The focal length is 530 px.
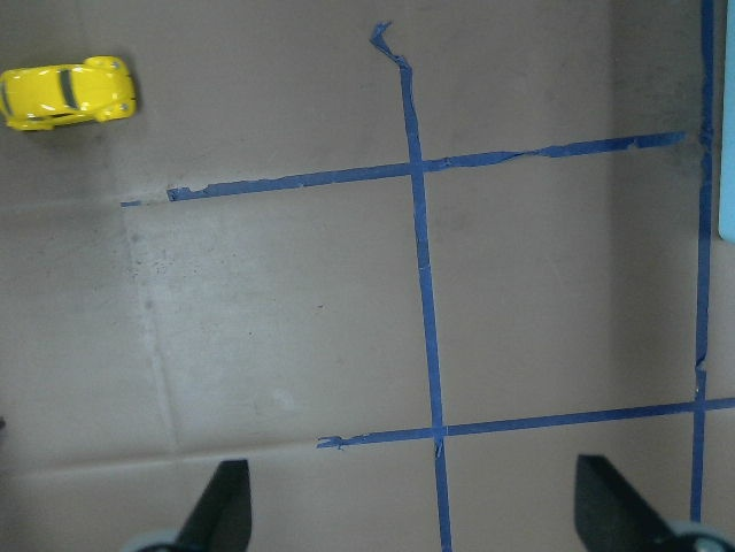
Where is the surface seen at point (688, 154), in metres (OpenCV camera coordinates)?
(0.256, -0.096, 0.431)

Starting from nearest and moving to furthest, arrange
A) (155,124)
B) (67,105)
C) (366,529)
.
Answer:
(67,105)
(155,124)
(366,529)

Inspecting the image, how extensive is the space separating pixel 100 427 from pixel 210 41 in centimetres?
35.4

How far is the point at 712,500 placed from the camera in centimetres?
50.1

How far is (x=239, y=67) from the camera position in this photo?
0.419 meters

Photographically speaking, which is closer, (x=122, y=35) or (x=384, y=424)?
(x=122, y=35)

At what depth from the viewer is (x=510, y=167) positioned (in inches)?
17.09

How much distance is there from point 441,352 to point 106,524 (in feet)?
1.198

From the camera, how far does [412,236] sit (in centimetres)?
44.7

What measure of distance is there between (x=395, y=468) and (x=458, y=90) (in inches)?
13.34

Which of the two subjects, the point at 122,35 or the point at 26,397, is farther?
the point at 26,397

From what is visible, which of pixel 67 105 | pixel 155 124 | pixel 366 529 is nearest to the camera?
pixel 67 105

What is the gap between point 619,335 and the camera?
1.525 feet

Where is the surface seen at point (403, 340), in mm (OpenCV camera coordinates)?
(26, 60, 467)

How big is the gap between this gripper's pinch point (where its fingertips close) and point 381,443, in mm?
344

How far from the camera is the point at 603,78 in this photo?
419mm

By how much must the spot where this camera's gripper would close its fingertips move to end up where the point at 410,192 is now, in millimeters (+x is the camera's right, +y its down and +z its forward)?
(19, -126, 280)

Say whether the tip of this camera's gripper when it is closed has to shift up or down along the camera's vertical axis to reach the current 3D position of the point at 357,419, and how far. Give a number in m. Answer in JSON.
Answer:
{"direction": "down", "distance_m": 0.074}

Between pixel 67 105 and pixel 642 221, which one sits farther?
pixel 642 221

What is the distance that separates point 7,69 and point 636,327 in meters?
0.568

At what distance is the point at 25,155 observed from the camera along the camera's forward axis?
43.8 centimetres

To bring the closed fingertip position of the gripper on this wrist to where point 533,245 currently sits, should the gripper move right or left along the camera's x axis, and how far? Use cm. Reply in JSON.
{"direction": "right", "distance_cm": 12.3}

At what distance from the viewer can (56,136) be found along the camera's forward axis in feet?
1.425

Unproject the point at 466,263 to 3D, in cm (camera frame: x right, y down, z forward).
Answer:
(7.9, -0.7, 45.2)

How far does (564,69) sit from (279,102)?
0.744 feet

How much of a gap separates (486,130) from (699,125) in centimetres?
17.2

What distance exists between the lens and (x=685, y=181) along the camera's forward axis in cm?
43.6
